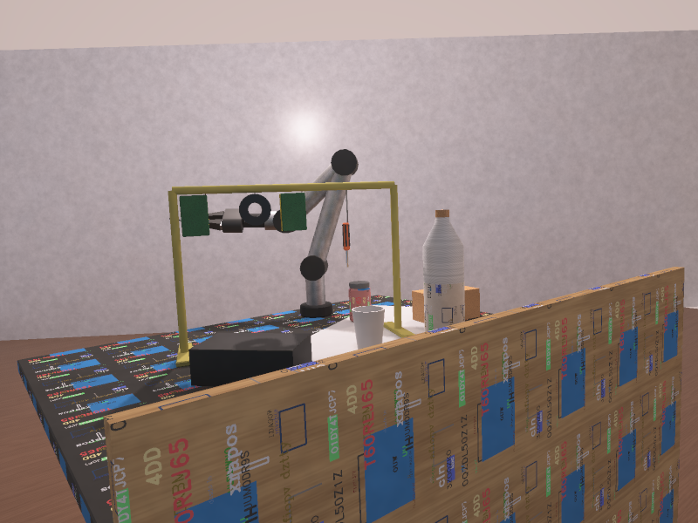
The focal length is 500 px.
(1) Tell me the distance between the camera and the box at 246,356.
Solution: The camera is 918 mm from the box at 246,356.
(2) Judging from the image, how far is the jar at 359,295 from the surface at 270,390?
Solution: It's about 948 mm.
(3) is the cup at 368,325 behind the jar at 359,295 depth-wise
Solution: no
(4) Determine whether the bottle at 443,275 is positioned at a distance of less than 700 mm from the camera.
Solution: no
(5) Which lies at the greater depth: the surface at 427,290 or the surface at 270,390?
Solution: The surface at 427,290 is the more distant one.
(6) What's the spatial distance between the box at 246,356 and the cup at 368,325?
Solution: That's roughly 271 mm.
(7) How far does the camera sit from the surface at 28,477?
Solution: 2047 mm from the camera.
